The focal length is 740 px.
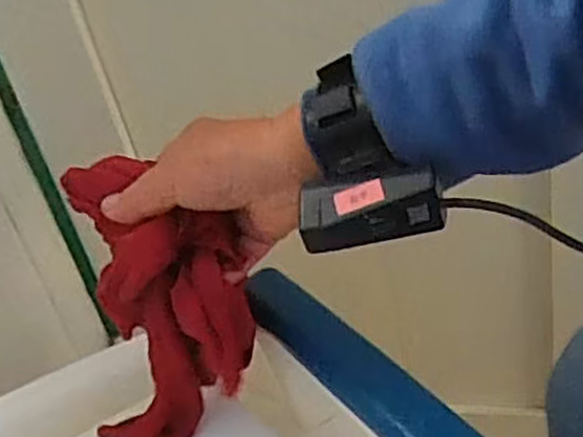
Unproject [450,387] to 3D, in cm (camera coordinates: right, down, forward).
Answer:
(18.8, 20.0, 85.2)

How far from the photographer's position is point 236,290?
0.452 m

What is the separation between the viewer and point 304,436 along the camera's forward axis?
22.36 inches

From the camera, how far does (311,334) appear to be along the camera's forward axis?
0.502 metres

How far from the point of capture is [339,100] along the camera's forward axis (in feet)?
1.243

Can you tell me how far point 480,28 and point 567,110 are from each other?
5.9 cm

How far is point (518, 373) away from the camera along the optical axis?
833mm

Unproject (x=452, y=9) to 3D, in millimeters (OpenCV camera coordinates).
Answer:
(80, -102, 361)

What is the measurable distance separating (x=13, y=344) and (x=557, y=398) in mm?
557

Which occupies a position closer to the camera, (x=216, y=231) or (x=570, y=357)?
(x=216, y=231)

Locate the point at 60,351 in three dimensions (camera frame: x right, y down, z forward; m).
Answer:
(-0.237, 0.142, 0.845)

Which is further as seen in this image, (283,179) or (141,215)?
(141,215)

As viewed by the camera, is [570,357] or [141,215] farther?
[570,357]

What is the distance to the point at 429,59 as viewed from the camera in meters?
0.362

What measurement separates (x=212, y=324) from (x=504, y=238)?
0.481 metres

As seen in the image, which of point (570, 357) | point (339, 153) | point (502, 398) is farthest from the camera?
point (502, 398)

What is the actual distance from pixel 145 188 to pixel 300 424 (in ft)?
0.782

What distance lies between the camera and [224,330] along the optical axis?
447 mm

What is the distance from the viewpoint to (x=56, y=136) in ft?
3.243

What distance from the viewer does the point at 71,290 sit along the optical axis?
850 millimetres

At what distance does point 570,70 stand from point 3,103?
1.902ft

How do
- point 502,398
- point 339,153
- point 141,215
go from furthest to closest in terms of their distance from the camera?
1. point 502,398
2. point 141,215
3. point 339,153

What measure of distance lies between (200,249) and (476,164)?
17.5 centimetres
